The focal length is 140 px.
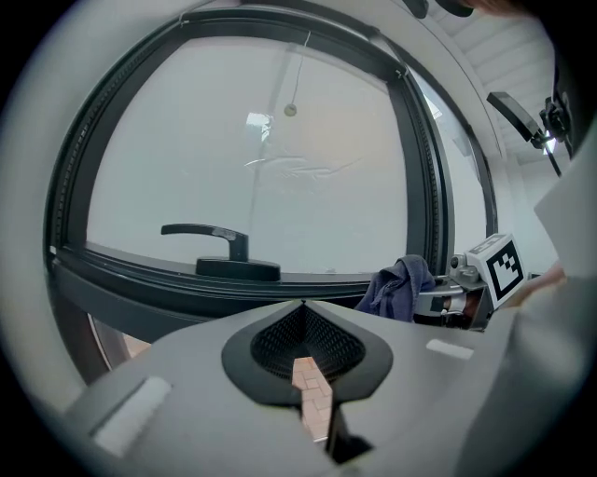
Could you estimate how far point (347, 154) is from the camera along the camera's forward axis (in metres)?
0.28

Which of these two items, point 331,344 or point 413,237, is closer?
point 331,344

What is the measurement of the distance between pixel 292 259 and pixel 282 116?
0.29 metres

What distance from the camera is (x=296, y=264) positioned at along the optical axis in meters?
0.25

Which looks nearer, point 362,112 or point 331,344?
point 331,344

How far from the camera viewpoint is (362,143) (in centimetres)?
29.3

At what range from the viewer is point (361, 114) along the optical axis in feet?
0.98

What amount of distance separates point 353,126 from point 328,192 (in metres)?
0.21

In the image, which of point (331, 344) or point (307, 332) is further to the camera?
point (307, 332)

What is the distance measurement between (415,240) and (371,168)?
8.52 inches

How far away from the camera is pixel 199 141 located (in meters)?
0.20

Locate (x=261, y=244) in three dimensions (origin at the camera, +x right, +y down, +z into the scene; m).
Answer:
(-0.064, 0.014, 0.231)

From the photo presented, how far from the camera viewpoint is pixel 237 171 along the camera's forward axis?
218 millimetres

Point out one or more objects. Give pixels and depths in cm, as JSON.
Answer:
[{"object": "dark lever handle", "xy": [238, 244], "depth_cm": 17.5}]

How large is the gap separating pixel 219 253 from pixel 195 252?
0.139ft

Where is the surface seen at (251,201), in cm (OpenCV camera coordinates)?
(-8.2, -5.8, 22.5)

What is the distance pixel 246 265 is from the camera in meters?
0.17

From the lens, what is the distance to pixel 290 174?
0.24 meters
